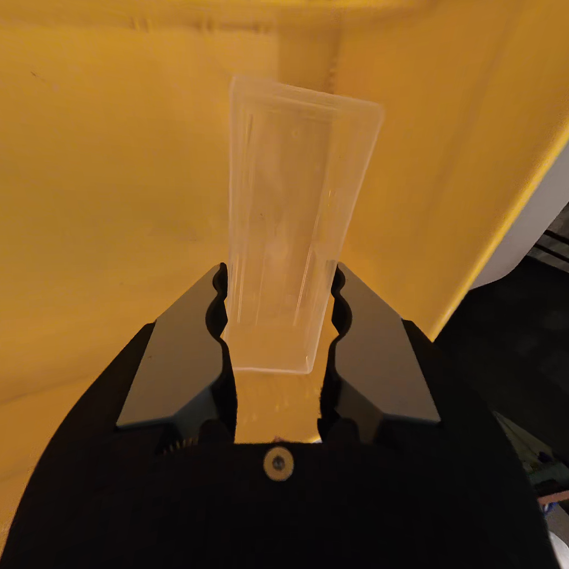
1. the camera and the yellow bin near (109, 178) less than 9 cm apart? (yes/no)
No
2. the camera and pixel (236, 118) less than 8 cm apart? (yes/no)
No
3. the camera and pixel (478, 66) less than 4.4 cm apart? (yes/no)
No
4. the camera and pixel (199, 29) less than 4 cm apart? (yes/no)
No
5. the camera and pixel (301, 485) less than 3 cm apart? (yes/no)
No
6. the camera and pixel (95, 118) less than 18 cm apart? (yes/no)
Yes
